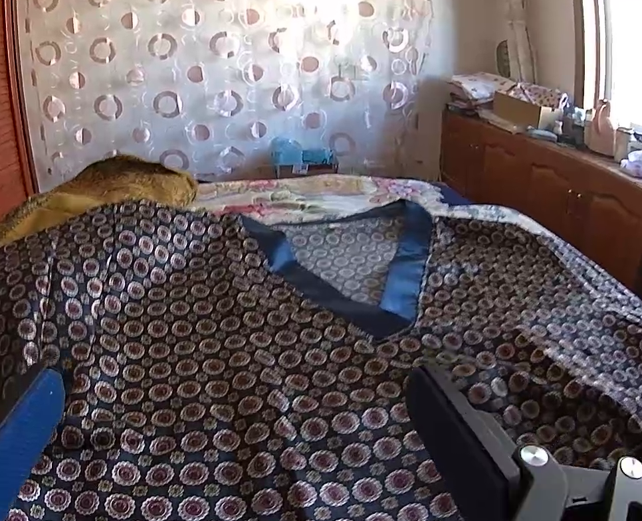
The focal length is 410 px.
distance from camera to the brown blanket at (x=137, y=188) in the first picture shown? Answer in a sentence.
The camera's distance to the brown blanket at (x=137, y=188) in the first picture shown comes out to 41 cm.
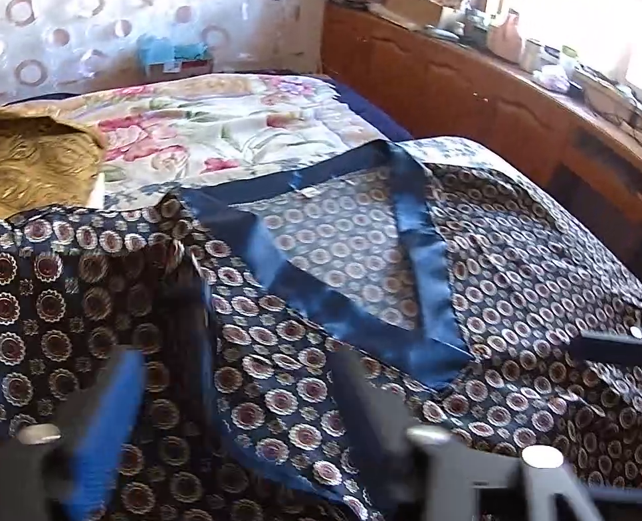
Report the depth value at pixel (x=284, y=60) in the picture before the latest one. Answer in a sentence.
The camera is separated from pixel (x=284, y=60) in the picture before the latest one by 200 cm.
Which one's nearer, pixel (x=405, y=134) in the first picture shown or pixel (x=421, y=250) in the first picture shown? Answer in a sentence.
Measured from the camera, the closer of pixel (x=405, y=134) in the first picture shown and pixel (x=421, y=250) in the first picture shown is pixel (x=421, y=250) in the first picture shown.
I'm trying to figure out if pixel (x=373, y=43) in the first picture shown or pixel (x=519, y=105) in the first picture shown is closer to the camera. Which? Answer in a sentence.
Looking at pixel (x=373, y=43) in the first picture shown and pixel (x=519, y=105) in the first picture shown, what sits nearer the lens is pixel (x=519, y=105) in the first picture shown.
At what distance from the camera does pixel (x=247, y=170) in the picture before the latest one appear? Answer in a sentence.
The camera's distance to pixel (x=247, y=170) in the picture before the latest one comes out to 219 cm.
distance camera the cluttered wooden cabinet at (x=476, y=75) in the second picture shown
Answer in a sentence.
The depth of the cluttered wooden cabinet at (x=476, y=75) in the second picture shown is 144 cm.
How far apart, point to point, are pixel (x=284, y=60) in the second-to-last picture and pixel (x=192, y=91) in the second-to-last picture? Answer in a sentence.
The estimated distance from pixel (x=192, y=91) in the second-to-last picture to pixel (x=284, y=60) in the second-to-last picture is 52 cm.
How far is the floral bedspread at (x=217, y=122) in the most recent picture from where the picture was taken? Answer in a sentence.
From where the picture was taken, the floral bedspread at (x=217, y=122) in the most recent picture is about 107 cm away.
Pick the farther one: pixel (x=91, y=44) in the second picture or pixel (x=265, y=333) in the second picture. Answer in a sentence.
Of the pair pixel (x=91, y=44) in the second picture and pixel (x=265, y=333) in the second picture, the one farther out is pixel (x=91, y=44) in the second picture.
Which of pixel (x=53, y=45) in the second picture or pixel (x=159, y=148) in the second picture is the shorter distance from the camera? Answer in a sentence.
Comparing pixel (x=53, y=45) in the second picture with pixel (x=159, y=148) in the second picture, the nearer to the camera is pixel (x=159, y=148) in the second picture.
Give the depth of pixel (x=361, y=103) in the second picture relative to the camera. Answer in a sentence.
The photo places pixel (x=361, y=103) in the second picture at a depth of 140 cm.
